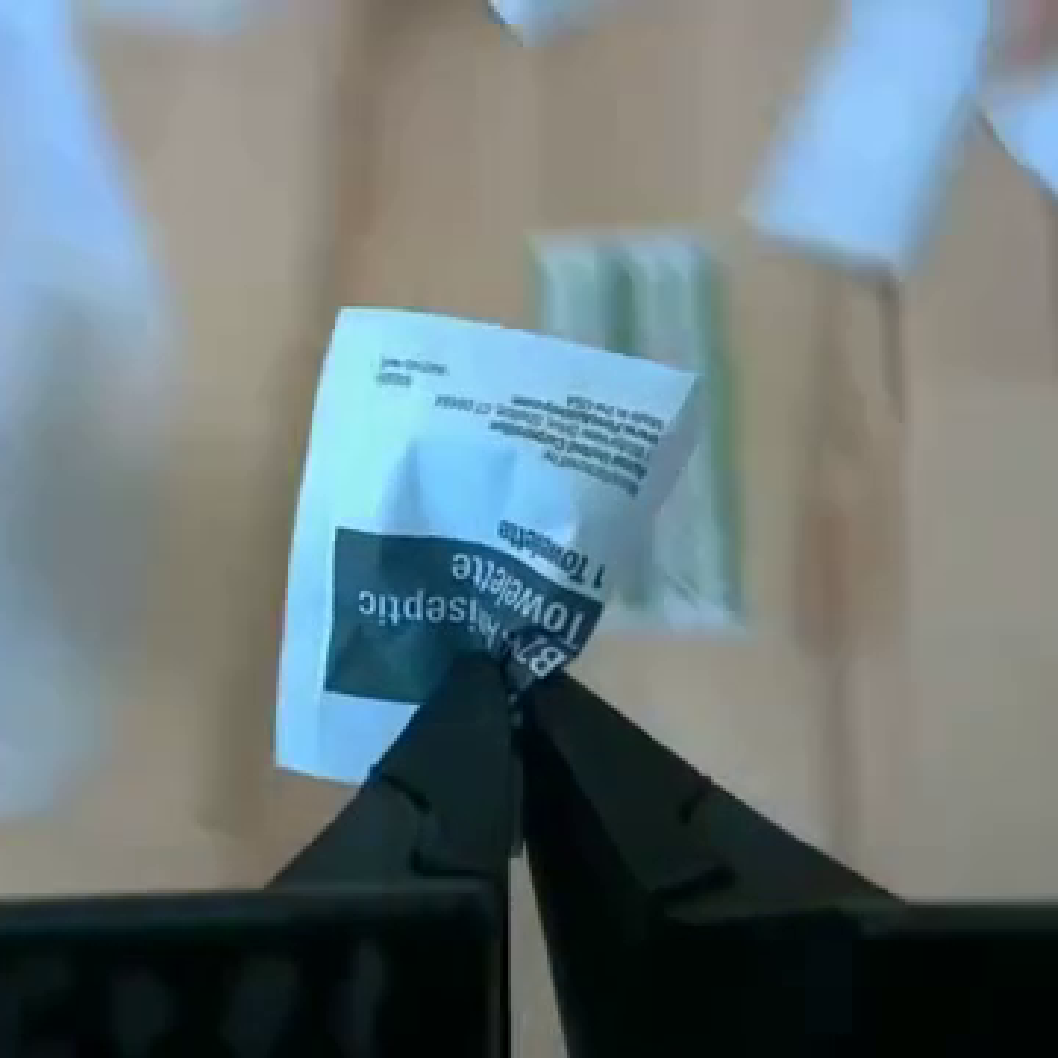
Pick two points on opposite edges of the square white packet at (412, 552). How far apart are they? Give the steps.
Actual size ≈ 3.7 cm
Edge pixels: (293, 530), (620, 591)
Size in the image = √((620 - 293)² + (591 - 530)²) = 333 px
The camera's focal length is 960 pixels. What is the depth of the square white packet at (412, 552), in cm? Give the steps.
Distance from the camera = focal length · actual size / size in the image = 960 · 3.7 / 333 = 10.7 cm
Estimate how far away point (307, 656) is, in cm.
11.2
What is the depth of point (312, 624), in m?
0.111
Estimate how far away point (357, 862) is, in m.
0.062
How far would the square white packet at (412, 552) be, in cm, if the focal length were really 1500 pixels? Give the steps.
Distance from the camera = focal length · actual size / size in the image = 1500 · 3.7 / 333 = 16.7 cm
